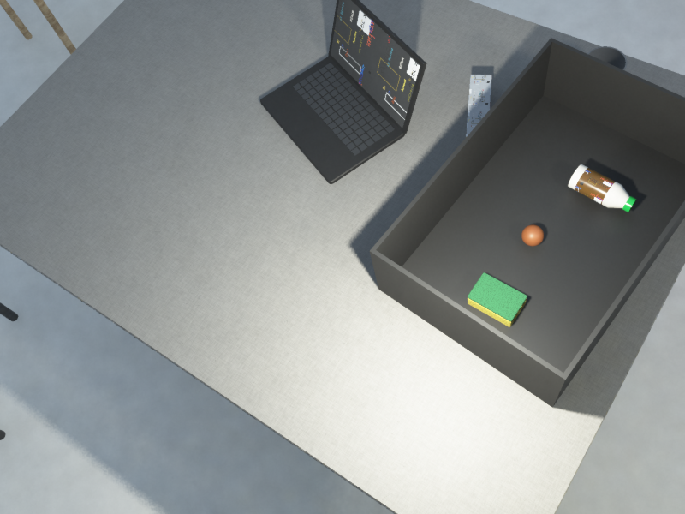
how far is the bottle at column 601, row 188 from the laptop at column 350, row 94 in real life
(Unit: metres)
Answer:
0.61 m
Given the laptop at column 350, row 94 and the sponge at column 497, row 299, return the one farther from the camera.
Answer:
The laptop
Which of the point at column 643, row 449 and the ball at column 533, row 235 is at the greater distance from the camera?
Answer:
The point at column 643, row 449
